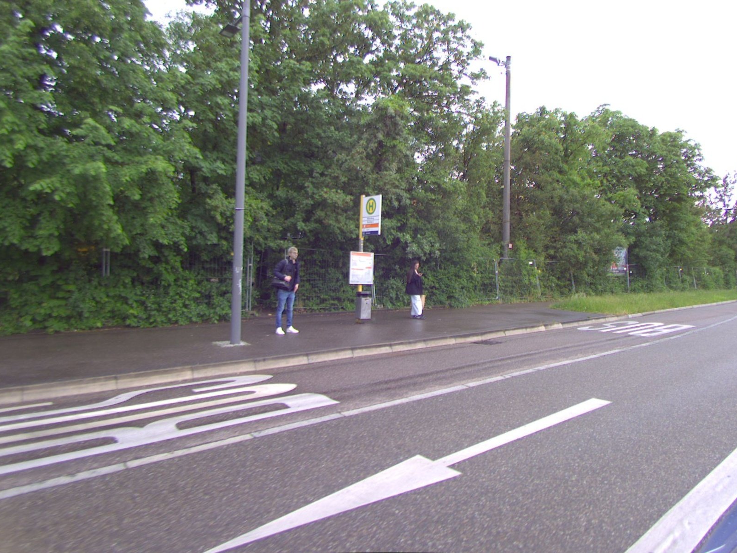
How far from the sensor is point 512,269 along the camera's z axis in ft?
72.7

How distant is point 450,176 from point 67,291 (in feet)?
40.8

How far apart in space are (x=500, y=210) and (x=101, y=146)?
19.7 metres

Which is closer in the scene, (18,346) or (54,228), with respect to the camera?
(18,346)

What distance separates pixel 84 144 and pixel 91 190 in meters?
0.78

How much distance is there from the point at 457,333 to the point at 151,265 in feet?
24.8

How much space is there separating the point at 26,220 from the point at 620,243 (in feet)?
86.9

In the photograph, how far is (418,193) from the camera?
15810 mm

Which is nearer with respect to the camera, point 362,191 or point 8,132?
point 8,132

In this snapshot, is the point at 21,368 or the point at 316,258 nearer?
the point at 21,368

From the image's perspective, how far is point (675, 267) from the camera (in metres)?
34.0

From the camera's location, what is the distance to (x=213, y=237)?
11.6 metres

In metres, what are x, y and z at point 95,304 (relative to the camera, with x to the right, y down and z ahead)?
(-6.17, 0.61, 10.68)

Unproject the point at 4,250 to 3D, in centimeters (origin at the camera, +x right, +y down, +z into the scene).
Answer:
(-731, -52, 956)

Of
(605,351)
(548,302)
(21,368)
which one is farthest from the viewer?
(548,302)

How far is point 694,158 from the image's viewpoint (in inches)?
1314

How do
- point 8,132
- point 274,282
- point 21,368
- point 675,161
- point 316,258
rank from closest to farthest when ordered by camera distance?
point 21,368
point 8,132
point 274,282
point 316,258
point 675,161

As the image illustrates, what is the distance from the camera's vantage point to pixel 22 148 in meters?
7.95

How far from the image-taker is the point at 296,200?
1418 cm

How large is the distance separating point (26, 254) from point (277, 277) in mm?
5304

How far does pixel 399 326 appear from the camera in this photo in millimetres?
11470

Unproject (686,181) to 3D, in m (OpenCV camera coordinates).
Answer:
(23.59, -6.79, 32.76)

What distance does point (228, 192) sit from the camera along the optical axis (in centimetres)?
1462
